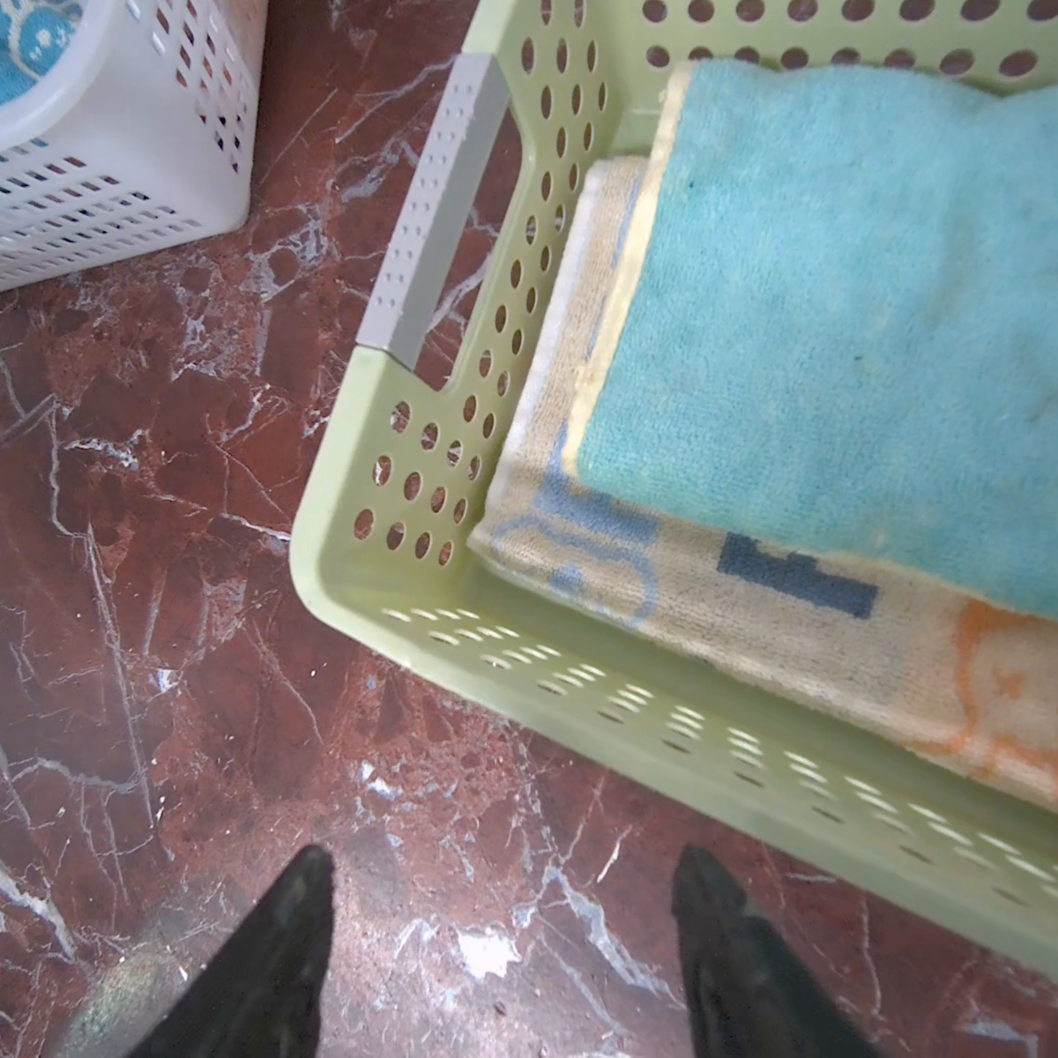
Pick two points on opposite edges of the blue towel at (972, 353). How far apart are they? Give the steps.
True span ~ 12.5 cm
Endpoints: (963, 589), (982, 93)
Span in pixels = sqrt((982 - 963)**2 + (589 - 93)**2) = 496 px
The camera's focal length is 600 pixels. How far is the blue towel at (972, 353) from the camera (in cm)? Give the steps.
Depth = focal length * true span / span in pixels = 600 * 12.5 / 496 = 15.1 cm
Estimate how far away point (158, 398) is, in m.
0.298
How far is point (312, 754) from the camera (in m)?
0.237
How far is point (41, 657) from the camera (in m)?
0.296
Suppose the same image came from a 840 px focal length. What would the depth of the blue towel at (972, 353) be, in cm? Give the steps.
Depth = focal length * true span / span in pixels = 840 * 12.5 / 496 = 21.2 cm
